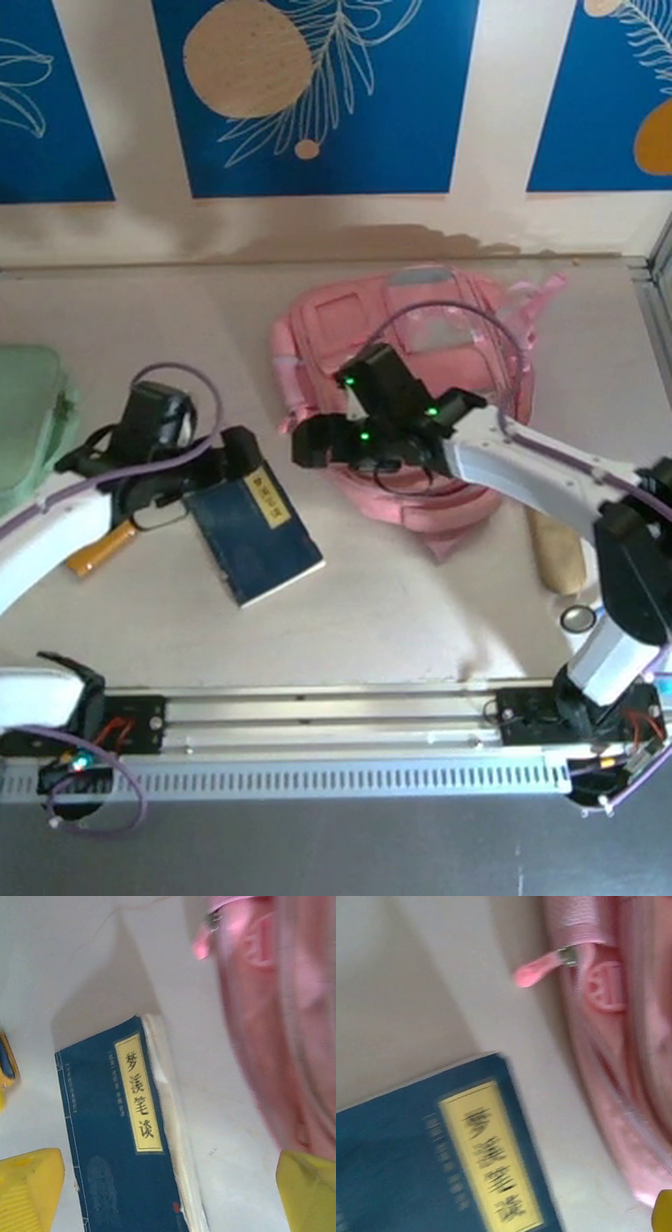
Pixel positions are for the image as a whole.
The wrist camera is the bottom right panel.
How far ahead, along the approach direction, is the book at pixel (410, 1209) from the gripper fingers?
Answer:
~59 millimeters
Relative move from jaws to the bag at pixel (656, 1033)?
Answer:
Right by 114 millimeters, then up by 7 millimeters, then forward by 141 millimeters
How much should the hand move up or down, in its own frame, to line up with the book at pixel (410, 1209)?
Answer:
Down by 62 millimeters
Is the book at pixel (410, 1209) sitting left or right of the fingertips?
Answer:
Left
